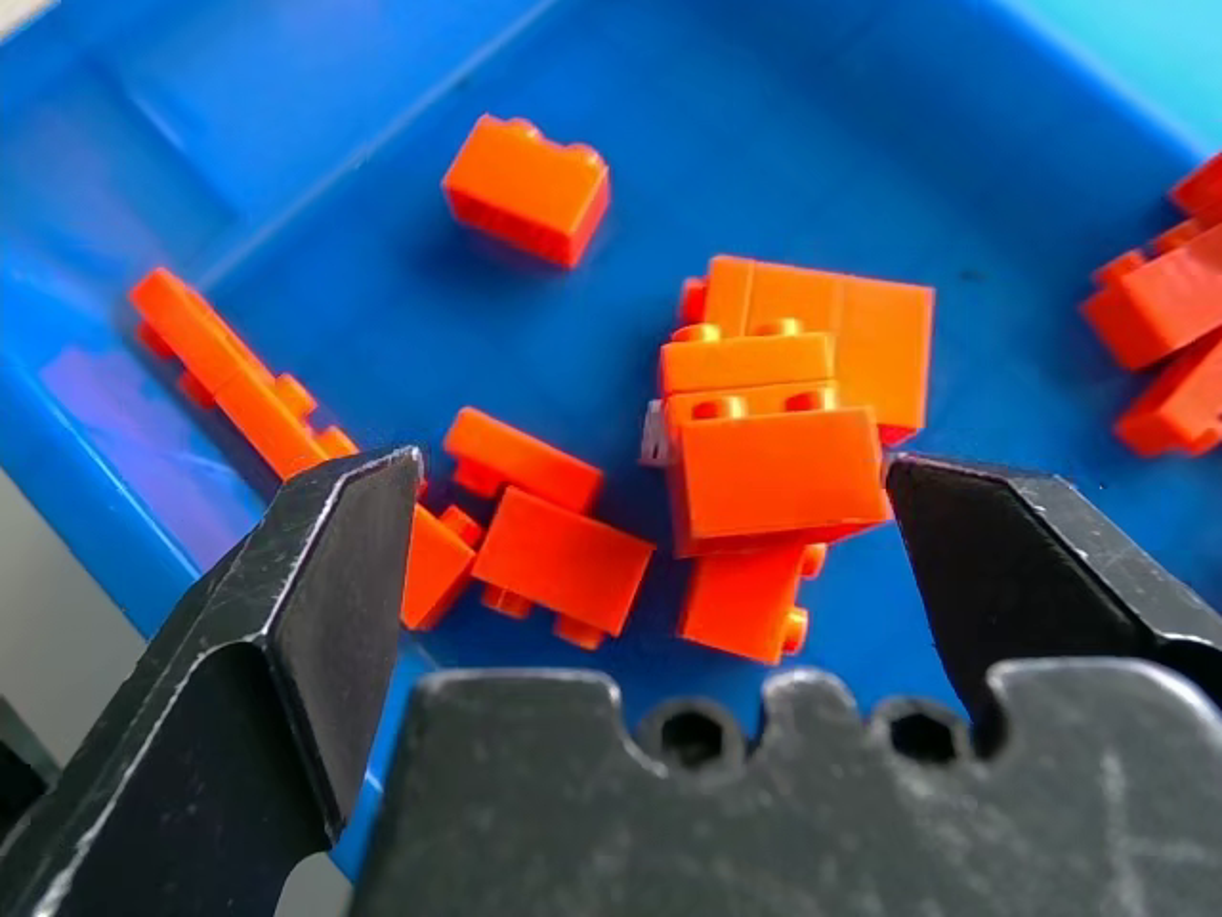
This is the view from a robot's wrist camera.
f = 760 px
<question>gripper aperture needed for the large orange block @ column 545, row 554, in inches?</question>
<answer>0.7 inches</answer>
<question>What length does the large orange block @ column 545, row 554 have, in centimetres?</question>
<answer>3.0 centimetres</answer>
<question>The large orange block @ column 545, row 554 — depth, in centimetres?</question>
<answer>14.1 centimetres</answer>
